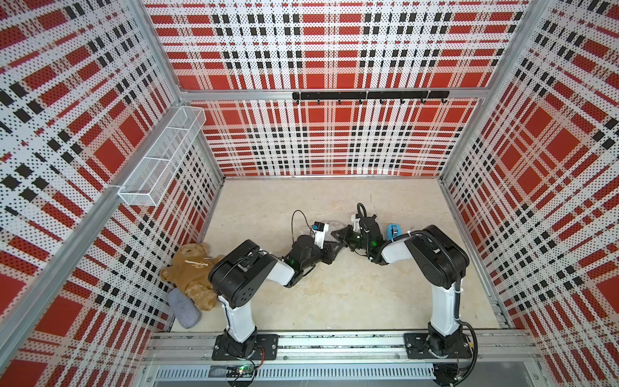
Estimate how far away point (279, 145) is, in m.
1.146
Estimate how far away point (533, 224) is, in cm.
75.5
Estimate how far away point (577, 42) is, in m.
0.619
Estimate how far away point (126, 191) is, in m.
0.639
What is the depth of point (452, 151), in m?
1.155
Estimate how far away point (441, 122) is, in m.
1.039
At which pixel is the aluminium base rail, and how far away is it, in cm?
(188, 358), 73.7 cm
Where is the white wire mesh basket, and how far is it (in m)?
(147, 185), 0.694 m
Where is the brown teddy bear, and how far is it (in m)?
(190, 258), 0.851 m
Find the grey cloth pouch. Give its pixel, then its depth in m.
(185, 310), 0.803 m
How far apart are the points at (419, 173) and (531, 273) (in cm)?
64.9
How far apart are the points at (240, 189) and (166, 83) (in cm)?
53.8
